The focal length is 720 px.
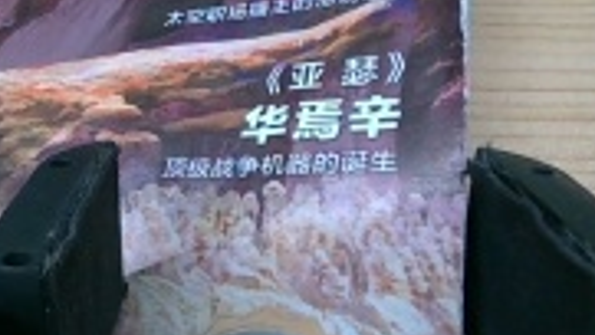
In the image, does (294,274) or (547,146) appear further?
(547,146)

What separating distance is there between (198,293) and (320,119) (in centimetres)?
2.9

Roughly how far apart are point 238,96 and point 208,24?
23 millimetres

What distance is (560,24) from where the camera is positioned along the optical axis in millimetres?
141

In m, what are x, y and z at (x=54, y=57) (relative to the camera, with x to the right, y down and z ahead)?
(-0.044, -0.020, 0.124)

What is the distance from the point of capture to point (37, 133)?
0.109m

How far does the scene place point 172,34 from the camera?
0.418 ft

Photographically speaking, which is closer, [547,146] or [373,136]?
[373,136]

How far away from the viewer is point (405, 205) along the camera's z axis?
0.286 ft

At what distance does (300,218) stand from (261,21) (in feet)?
0.130

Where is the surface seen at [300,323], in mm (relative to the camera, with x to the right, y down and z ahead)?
(0, 18, 82)

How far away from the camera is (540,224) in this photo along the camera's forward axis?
0.077 m

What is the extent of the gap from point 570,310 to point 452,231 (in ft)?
0.055

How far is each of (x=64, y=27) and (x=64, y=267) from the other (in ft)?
0.247

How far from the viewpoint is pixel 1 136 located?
11.0 centimetres

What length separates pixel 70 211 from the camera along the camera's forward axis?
0.249 ft

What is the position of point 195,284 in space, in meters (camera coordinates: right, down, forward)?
(-0.013, 0.015, 0.088)

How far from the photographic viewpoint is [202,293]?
3.43 inches

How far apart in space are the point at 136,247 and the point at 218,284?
0.014 meters

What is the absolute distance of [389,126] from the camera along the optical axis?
0.094 meters
